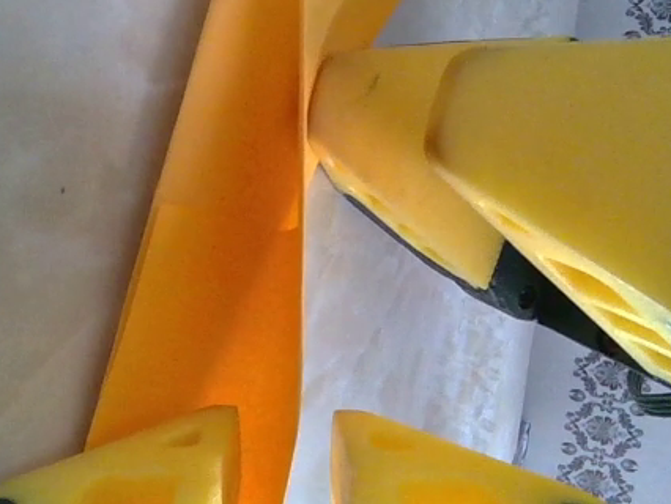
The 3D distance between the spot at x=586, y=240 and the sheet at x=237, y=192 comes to five centimetres.
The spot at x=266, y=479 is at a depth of eleven centimetres.
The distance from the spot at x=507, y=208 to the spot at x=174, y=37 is five centimetres.
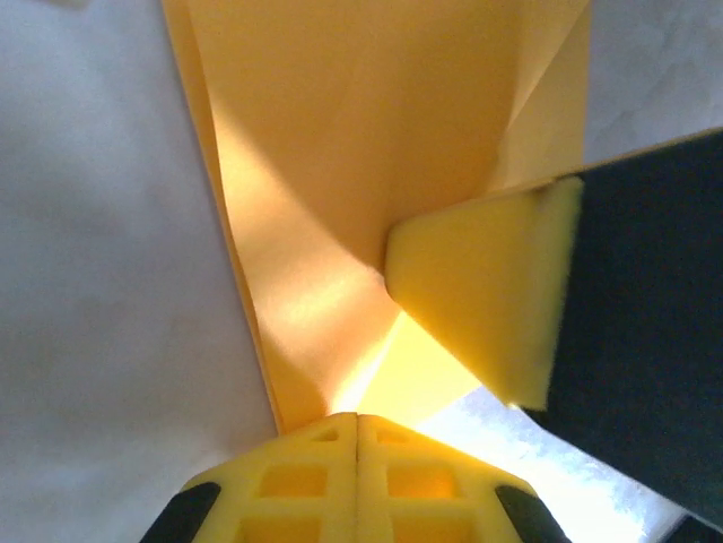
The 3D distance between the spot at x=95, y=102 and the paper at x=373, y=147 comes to four centimetres.
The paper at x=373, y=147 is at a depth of eight centimetres.
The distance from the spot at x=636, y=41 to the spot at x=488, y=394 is ten centimetres.
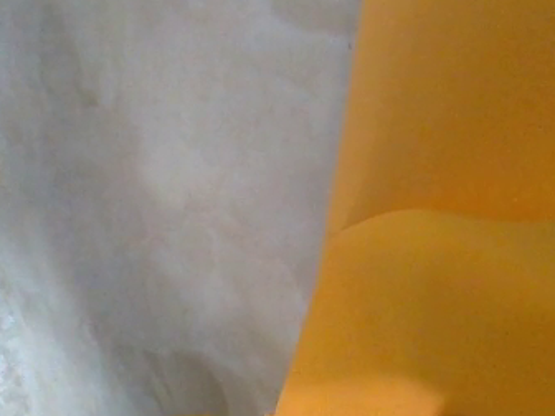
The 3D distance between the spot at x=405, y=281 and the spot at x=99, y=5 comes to ten centimetres.
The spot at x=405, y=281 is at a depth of eight centimetres.
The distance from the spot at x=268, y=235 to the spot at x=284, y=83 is three centimetres.
